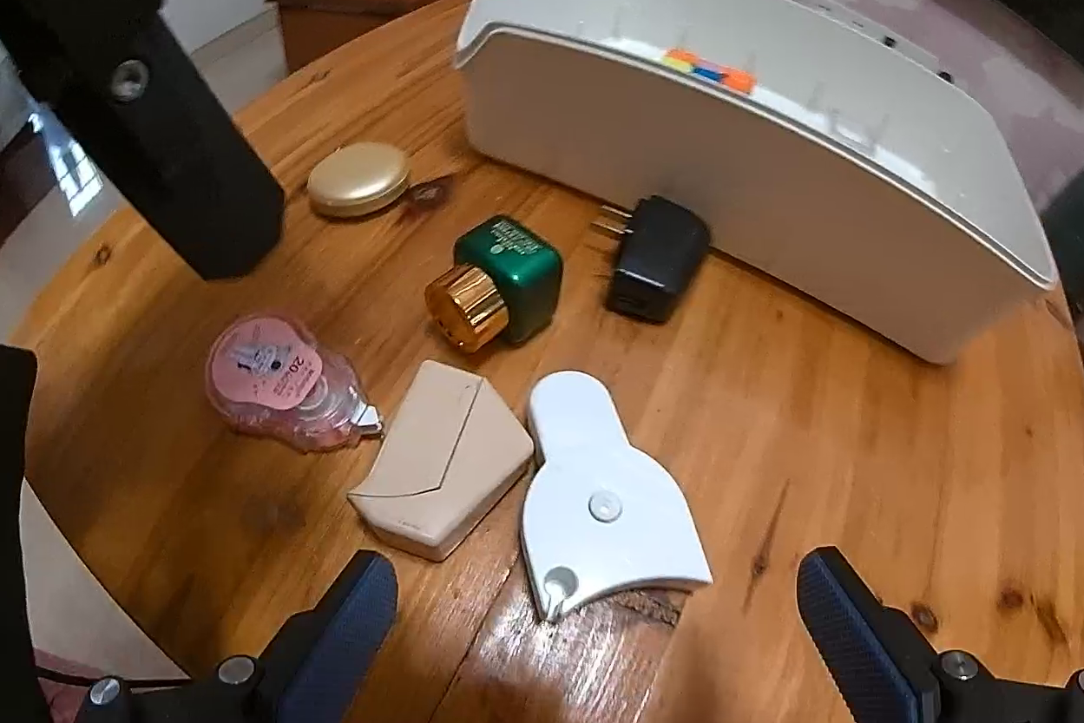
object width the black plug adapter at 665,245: 3.2 centimeters.
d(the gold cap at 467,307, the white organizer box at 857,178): 15.7 centimeters.
